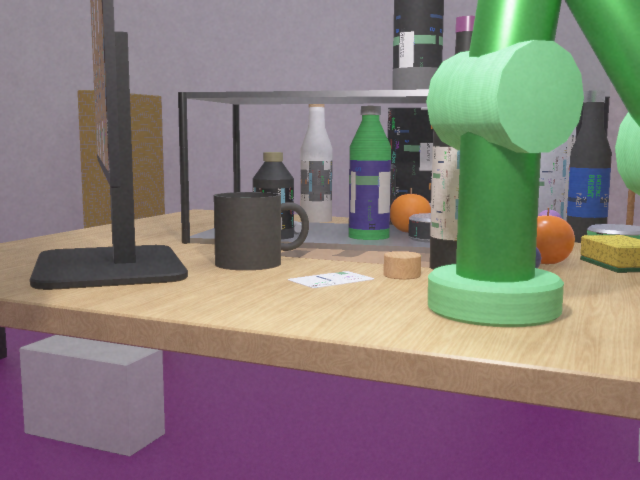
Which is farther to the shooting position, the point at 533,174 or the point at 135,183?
the point at 135,183

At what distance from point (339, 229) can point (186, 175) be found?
0.270 meters

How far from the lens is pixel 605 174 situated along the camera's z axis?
1.061 meters

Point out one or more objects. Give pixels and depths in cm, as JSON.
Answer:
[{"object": "mug", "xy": [252, 230], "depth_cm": 84.6}]

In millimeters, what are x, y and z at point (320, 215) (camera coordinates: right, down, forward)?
(1, -46, 1316)

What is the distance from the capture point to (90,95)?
287.3 cm

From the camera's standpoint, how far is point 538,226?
2.876ft

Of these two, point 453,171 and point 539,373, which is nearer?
point 539,373

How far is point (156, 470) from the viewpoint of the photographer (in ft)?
7.175

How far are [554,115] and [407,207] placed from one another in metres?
0.499

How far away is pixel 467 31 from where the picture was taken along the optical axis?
0.817 meters

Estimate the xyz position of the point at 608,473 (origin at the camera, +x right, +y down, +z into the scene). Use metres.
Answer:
(0.898, 0.727, 2.179)

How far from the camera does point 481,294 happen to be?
0.602 meters

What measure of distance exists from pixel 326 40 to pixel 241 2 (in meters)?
0.491

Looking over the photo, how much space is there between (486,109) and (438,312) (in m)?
0.185

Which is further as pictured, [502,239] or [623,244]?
[623,244]

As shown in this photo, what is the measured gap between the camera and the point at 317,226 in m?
1.193

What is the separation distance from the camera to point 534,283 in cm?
61.8
